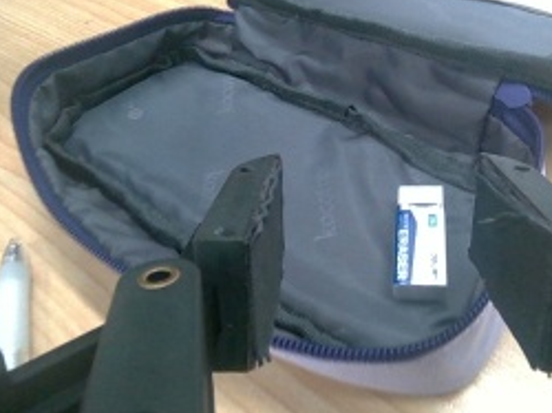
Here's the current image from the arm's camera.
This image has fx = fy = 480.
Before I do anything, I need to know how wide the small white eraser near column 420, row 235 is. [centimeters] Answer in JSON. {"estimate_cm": 1.7}
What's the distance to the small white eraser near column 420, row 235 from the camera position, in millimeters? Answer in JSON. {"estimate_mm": 170}
